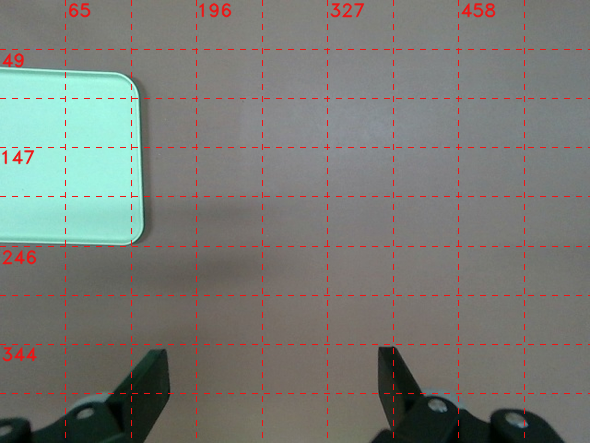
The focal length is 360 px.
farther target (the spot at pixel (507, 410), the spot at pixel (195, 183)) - the spot at pixel (195, 183)
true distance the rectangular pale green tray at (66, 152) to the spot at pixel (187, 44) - 25 cm
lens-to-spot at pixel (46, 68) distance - 53 cm
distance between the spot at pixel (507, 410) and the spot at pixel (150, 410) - 12 cm
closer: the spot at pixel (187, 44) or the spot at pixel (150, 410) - the spot at pixel (150, 410)
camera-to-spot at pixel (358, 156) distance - 57 cm
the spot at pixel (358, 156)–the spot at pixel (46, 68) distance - 50 cm
